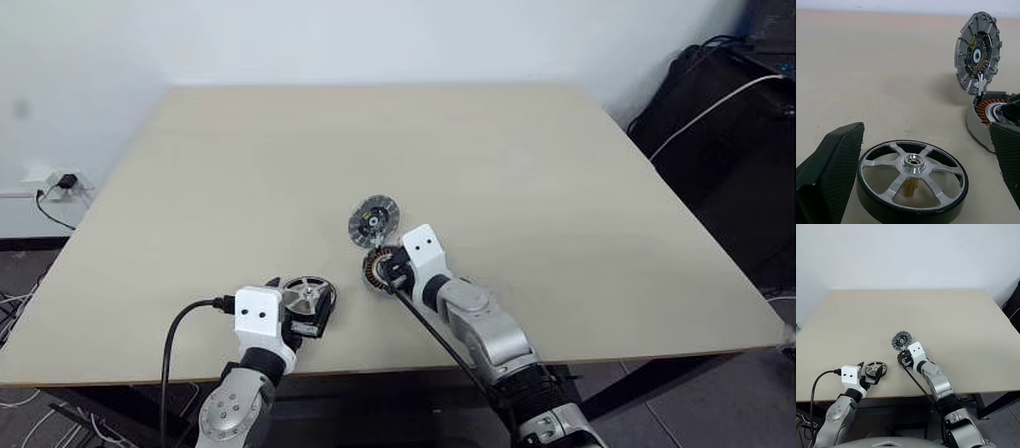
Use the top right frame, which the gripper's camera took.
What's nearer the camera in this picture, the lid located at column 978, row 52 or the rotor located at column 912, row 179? The rotor
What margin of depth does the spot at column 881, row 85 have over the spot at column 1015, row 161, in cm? 20cm
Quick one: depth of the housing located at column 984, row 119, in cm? 20cm
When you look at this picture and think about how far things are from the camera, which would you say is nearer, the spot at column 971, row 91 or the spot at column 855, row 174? The spot at column 855, row 174
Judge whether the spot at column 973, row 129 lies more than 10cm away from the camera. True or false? True
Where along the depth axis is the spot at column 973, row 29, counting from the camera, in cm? 19cm
